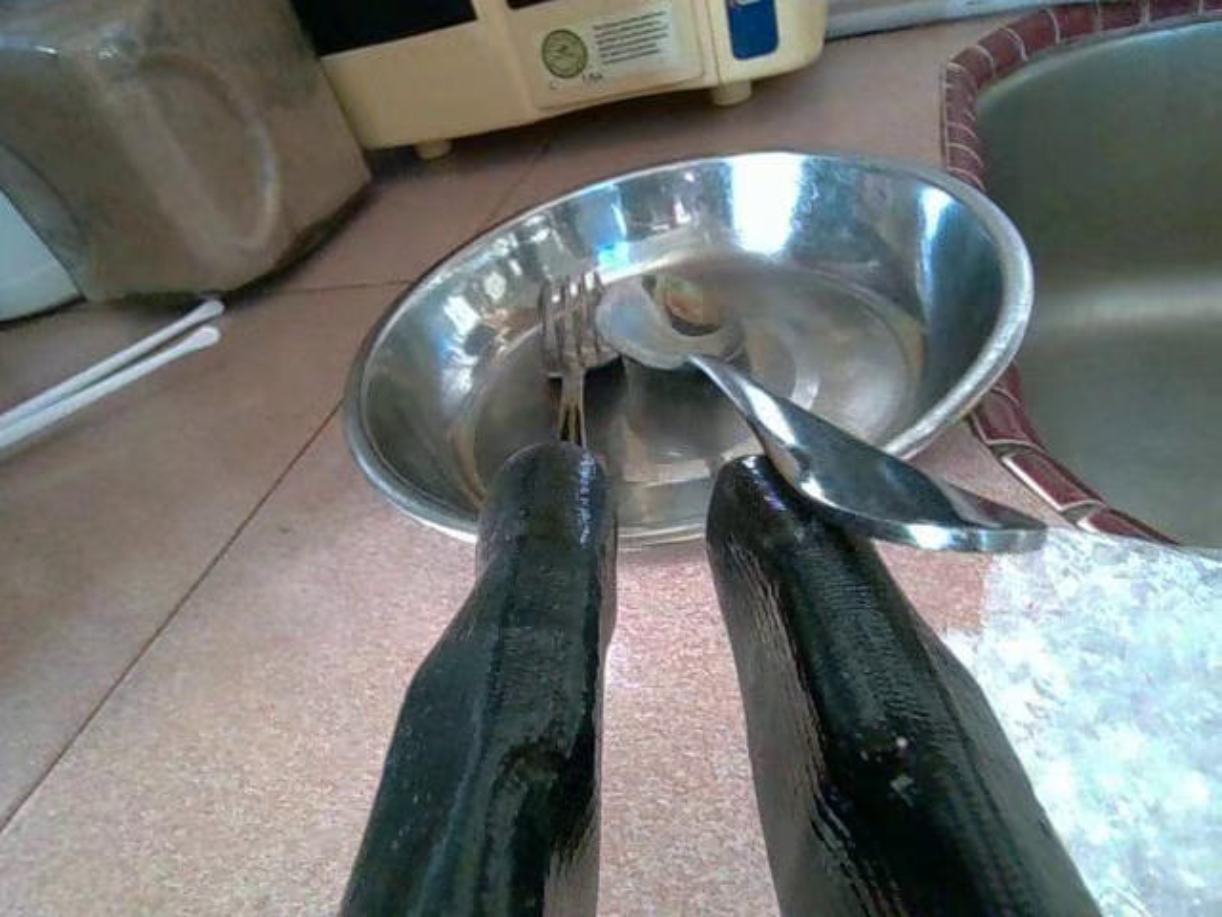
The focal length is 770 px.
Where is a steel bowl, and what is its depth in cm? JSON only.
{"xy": [871, 277], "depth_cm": 21.1}
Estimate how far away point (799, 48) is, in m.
0.307
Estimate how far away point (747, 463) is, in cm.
9.3
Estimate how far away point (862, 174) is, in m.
0.216
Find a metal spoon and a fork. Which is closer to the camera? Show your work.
Metal spoon: at (867, 491), depth ≈ 8.2 cm
Fork: at (575, 348), depth ≈ 22.1 cm
Depths: 8.2 < 22.1
Closer: metal spoon
